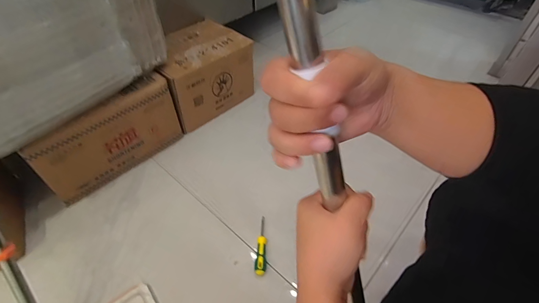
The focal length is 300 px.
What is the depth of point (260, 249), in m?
0.753
